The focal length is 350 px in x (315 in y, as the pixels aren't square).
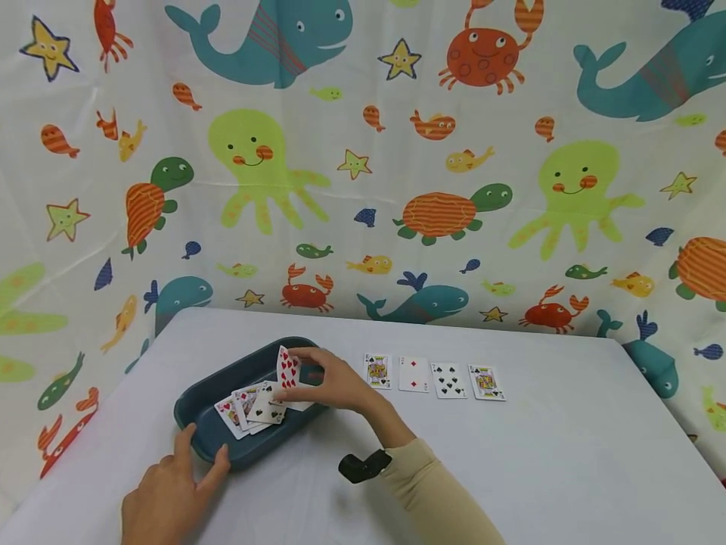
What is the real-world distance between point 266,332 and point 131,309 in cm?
25.6

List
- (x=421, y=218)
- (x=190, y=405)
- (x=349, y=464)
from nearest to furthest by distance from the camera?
(x=349, y=464) < (x=190, y=405) < (x=421, y=218)

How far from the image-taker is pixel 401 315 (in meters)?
0.888

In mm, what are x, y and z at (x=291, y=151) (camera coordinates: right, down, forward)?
(-134, -253, 677)

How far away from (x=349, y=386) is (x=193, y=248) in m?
0.505

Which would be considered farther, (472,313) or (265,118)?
(472,313)

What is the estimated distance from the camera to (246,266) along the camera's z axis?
0.836m

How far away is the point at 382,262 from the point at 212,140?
1.377 feet

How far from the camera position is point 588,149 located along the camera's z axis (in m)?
0.605

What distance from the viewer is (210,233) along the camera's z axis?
768 millimetres

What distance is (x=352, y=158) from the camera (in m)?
0.655

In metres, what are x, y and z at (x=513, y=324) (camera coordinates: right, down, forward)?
(0.381, 0.146, 0.879)

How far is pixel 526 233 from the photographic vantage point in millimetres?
722

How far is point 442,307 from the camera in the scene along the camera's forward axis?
2.835ft

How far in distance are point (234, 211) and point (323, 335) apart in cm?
34.5

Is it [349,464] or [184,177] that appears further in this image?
[184,177]

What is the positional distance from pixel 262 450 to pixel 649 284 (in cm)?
83.7

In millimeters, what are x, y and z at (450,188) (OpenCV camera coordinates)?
(167, -179, 671)

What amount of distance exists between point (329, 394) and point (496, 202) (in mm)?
497

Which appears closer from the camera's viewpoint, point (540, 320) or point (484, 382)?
point (484, 382)

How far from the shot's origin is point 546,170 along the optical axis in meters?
0.635

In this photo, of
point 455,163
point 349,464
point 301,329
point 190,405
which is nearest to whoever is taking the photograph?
point 349,464

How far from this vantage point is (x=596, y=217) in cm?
68.5
